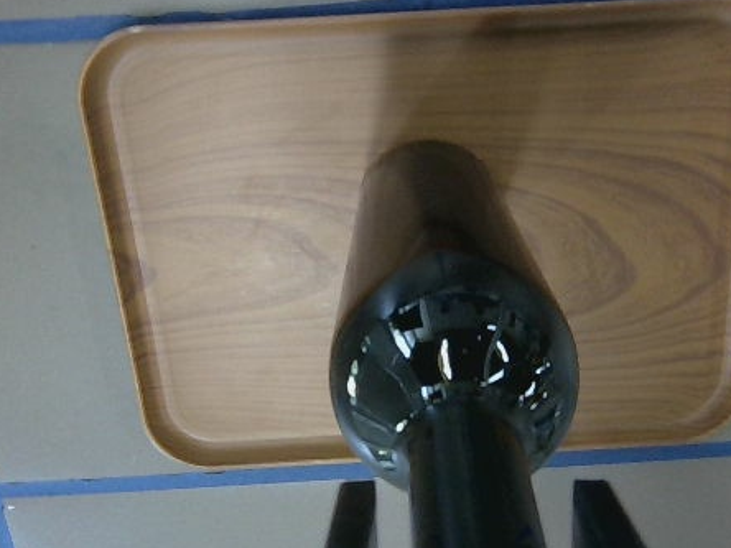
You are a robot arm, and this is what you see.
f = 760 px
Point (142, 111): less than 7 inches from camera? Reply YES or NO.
NO
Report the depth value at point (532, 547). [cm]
14.0 centimetres
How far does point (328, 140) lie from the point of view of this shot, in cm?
35.2 centimetres
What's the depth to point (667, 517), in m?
0.428 metres
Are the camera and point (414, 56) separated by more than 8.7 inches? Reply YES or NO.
YES
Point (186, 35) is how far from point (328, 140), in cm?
7.6 centimetres
